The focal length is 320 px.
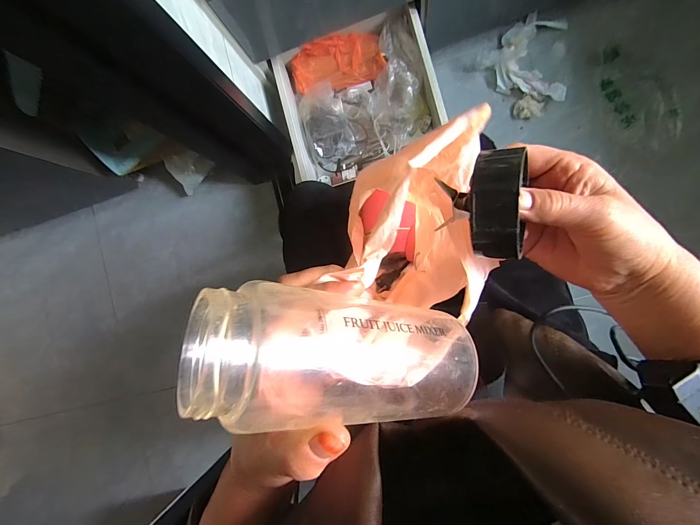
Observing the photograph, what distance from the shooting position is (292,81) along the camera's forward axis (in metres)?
0.932

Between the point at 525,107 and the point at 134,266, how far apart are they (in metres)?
1.417

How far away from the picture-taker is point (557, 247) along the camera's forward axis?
0.252 m

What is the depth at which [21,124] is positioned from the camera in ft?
2.594

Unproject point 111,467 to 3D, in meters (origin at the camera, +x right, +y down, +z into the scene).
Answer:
(-0.845, 0.729, 1.142)

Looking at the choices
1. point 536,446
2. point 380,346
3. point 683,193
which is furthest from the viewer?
point 683,193

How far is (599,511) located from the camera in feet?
0.382

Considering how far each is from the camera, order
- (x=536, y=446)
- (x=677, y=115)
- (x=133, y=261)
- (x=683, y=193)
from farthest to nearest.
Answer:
(x=133, y=261)
(x=683, y=193)
(x=677, y=115)
(x=536, y=446)

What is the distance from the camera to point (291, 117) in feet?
2.803

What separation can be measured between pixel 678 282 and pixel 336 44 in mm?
922

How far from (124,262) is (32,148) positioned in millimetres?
469

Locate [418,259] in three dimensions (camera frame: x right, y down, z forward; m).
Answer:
(0.077, -0.004, 0.362)

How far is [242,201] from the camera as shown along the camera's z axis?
1.111 metres

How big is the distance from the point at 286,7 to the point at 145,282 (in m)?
1.019

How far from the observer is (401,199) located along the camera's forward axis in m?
0.202

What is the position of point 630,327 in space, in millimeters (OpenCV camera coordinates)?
(215, 50, 247)

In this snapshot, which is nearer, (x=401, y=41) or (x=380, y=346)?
(x=380, y=346)

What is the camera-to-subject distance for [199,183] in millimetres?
1087

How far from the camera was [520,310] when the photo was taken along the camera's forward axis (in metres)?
0.383

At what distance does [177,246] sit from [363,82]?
0.852 meters

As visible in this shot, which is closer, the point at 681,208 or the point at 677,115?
the point at 677,115

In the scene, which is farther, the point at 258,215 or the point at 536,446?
the point at 258,215

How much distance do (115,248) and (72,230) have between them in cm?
19.8
